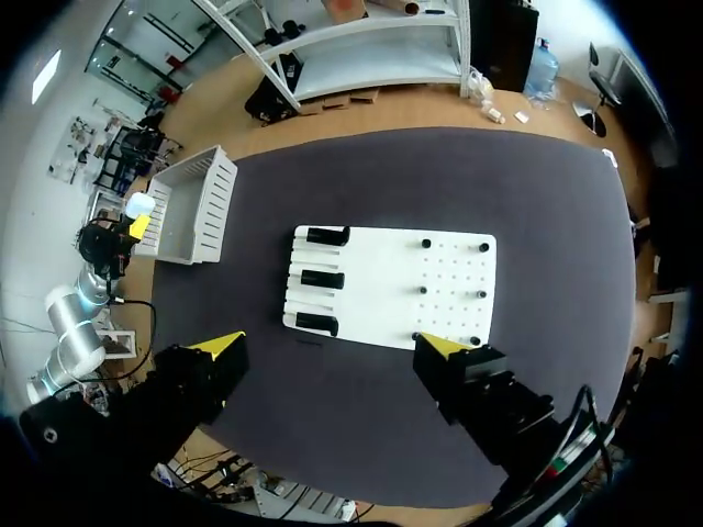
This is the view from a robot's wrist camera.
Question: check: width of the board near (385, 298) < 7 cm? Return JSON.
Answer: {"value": false}

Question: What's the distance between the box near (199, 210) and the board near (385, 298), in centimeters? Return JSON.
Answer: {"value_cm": 35}

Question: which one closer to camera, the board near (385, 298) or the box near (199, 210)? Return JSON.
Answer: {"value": "board"}

